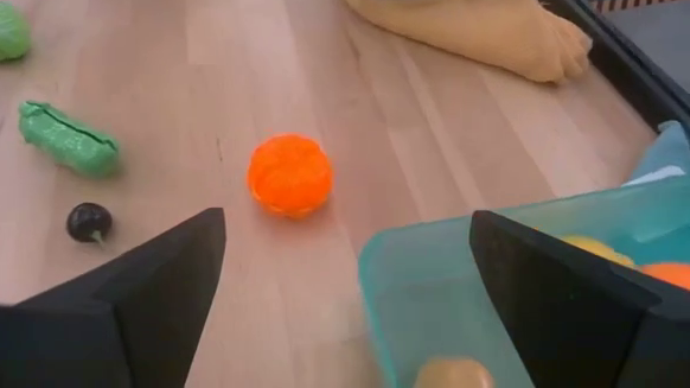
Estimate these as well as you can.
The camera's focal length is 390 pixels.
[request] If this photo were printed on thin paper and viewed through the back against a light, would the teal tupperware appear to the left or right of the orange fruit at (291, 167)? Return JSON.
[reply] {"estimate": "left"}
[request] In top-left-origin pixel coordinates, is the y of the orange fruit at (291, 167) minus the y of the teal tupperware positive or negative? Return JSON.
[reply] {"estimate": "negative"}
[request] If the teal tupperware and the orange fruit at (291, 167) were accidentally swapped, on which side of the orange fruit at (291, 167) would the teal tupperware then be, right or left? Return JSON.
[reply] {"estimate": "left"}
